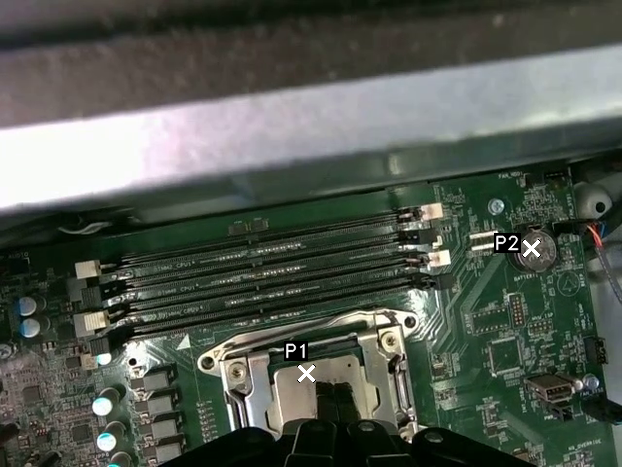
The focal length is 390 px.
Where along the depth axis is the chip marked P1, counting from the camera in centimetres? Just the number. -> 16.8
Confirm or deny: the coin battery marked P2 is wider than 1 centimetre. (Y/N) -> Y.
